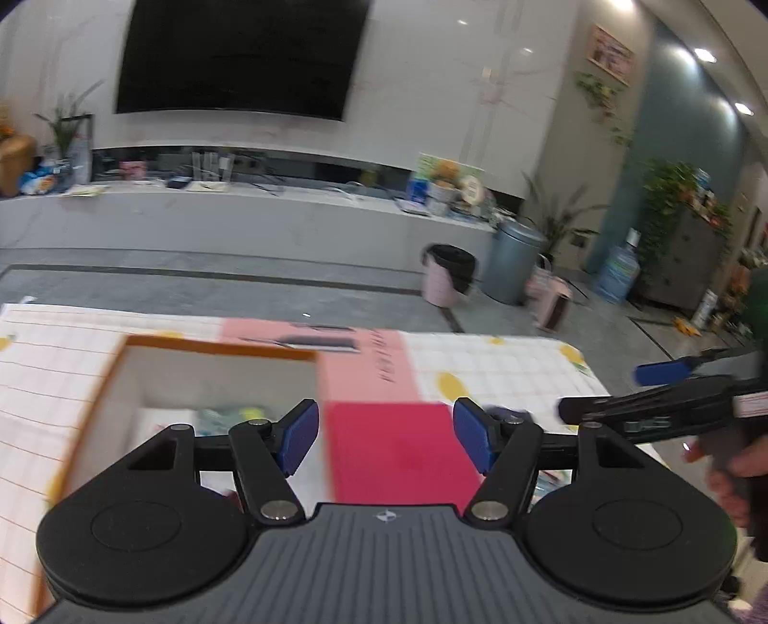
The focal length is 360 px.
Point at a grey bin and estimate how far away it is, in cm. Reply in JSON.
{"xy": [516, 247], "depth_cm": 162.9}
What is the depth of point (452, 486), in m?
0.248
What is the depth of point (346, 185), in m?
1.752
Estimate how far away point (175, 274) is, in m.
1.330
